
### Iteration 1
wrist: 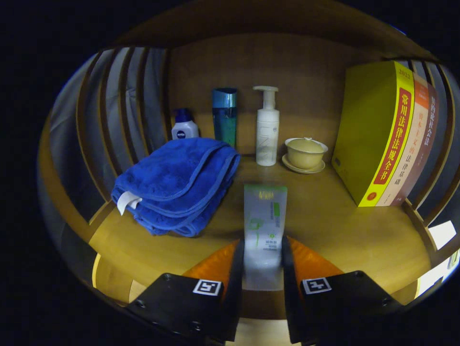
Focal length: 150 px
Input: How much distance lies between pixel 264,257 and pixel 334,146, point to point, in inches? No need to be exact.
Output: 17 inches.

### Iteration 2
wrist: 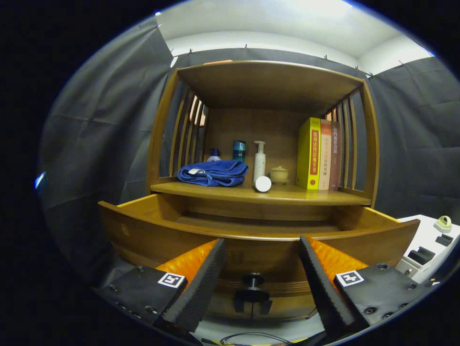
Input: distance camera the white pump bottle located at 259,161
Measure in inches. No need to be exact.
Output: 21 inches.
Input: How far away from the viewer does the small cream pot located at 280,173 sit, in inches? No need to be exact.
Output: 20 inches.
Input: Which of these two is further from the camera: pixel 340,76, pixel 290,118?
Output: Pixel 290,118.
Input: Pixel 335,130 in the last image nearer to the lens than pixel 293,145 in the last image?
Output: Yes.
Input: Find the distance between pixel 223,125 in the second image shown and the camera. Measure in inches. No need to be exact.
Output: 26 inches.
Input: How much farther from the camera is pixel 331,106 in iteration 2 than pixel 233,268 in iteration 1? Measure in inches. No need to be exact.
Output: 14 inches.
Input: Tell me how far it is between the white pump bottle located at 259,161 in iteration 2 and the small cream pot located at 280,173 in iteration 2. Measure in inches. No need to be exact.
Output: 3 inches.
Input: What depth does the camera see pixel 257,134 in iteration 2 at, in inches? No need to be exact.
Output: 25 inches.
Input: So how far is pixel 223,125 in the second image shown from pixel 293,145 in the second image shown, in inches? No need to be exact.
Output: 13 inches.
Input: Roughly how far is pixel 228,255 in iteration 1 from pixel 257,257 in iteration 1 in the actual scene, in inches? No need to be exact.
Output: 1 inch.
